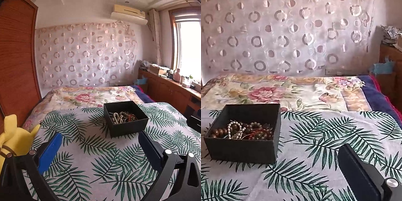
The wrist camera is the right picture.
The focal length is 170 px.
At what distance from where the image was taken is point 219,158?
283mm

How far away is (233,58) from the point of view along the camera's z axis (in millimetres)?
2108

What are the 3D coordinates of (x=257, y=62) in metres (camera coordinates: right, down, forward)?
(-0.558, -0.494, 2.139)

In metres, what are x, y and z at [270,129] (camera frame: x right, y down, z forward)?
(-0.064, 0.063, 0.363)

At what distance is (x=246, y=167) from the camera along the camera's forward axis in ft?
0.910

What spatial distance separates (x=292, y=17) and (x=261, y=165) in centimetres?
195.6

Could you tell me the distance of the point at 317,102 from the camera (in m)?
1.114

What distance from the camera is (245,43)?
2.026 meters

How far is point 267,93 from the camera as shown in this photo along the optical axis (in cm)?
125.1

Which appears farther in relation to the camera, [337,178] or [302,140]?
[302,140]

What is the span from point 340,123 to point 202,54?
2.310 meters

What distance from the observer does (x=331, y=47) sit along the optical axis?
2.052 m

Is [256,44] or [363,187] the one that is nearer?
[363,187]

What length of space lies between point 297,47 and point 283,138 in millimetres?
1864

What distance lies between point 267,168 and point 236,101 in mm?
913

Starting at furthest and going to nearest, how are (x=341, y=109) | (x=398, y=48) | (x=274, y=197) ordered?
(x=398, y=48), (x=341, y=109), (x=274, y=197)

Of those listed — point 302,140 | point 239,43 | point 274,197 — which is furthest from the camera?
point 239,43

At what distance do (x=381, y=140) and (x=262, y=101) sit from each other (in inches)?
35.05

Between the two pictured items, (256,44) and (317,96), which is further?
(256,44)

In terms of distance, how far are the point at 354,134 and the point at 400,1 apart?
2.310m

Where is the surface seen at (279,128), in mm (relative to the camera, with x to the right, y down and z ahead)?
(-44, 59, 356)

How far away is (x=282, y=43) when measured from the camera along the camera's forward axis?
2.039m

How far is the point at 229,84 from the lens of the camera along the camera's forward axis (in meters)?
1.321
